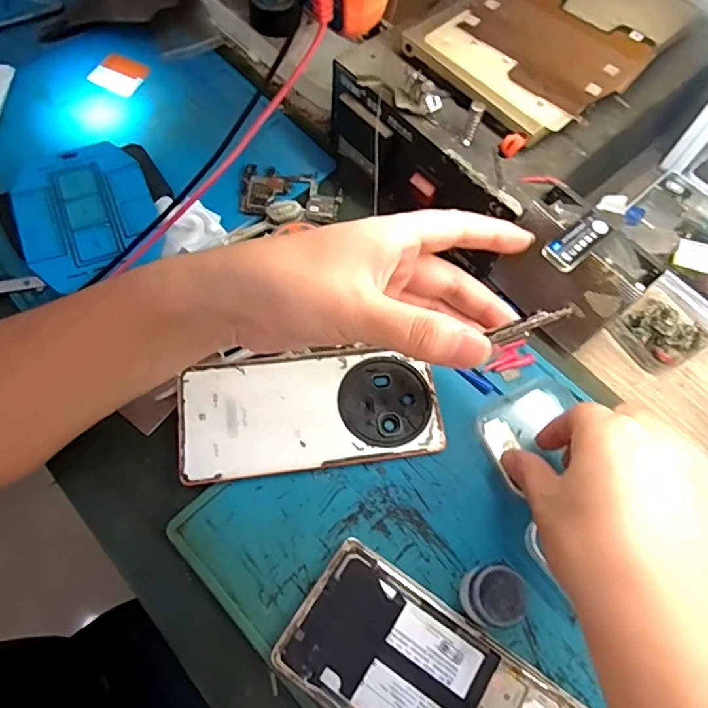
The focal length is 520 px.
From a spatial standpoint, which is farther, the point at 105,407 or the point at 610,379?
the point at 610,379

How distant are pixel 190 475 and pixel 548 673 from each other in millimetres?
226

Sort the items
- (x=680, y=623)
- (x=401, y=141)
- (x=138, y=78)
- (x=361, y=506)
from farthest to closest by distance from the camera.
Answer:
1. (x=138, y=78)
2. (x=401, y=141)
3. (x=361, y=506)
4. (x=680, y=623)

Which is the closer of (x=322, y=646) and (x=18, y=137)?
(x=322, y=646)

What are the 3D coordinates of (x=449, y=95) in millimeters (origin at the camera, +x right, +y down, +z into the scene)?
(62, -166, 337)

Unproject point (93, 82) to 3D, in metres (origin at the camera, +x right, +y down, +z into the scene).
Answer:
(-0.219, -0.229, 0.440)

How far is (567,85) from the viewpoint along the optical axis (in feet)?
1.051

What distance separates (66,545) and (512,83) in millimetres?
1152

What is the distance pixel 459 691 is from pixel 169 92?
48.2cm

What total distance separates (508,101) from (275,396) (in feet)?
0.750

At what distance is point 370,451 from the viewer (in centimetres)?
32.3

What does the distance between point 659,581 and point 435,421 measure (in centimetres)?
15.5

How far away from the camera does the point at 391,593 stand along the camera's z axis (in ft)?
0.931

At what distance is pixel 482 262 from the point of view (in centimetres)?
36.6

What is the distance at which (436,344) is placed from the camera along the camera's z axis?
221 millimetres

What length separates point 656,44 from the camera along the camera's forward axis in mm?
342

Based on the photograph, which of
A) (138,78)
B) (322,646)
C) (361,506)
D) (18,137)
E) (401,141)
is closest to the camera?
(322,646)

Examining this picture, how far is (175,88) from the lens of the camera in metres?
0.448

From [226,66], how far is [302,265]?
33.2cm

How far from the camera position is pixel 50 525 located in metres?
1.046

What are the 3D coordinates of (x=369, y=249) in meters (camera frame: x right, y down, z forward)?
(0.007, -0.047, 0.233)

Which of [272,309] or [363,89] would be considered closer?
[272,309]

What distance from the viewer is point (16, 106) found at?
1.374 ft
